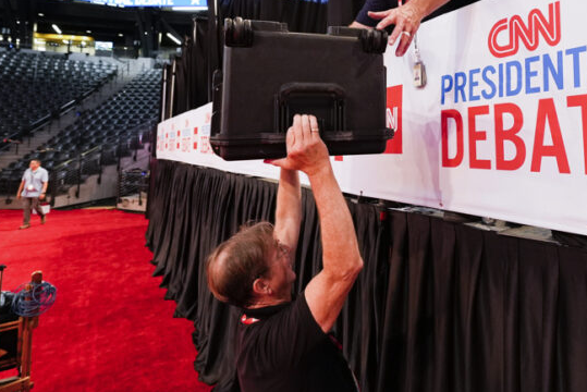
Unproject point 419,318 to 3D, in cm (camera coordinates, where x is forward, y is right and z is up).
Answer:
(122, 43, -41)

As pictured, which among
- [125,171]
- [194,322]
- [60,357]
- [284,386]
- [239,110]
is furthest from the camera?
[125,171]

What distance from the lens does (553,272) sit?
88cm

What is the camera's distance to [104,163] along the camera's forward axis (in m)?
11.3

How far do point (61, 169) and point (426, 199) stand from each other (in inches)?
471

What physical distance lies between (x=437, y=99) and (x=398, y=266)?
1.97 feet

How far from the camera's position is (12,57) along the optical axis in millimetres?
15634

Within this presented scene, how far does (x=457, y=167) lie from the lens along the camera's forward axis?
1045mm

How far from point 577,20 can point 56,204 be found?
11731mm

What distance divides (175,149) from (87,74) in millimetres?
14025

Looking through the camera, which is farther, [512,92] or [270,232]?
[270,232]

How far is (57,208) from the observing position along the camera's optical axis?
1017 centimetres

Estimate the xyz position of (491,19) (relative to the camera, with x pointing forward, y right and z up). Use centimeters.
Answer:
(95, 54, 48)

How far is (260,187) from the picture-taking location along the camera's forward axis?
2.61 m

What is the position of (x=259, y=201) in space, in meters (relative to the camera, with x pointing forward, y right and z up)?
(2.59, -0.23, -0.04)

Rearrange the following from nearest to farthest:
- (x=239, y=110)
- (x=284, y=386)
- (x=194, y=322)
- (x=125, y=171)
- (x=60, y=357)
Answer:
(x=239, y=110) → (x=284, y=386) → (x=60, y=357) → (x=194, y=322) → (x=125, y=171)

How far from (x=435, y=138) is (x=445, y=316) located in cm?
56

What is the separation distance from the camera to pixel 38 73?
15.2m

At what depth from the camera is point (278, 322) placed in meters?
0.96

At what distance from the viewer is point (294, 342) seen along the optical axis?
0.91 meters

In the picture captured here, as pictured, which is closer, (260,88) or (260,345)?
(260,88)

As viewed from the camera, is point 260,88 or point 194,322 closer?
point 260,88

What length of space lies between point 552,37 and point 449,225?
0.58 m
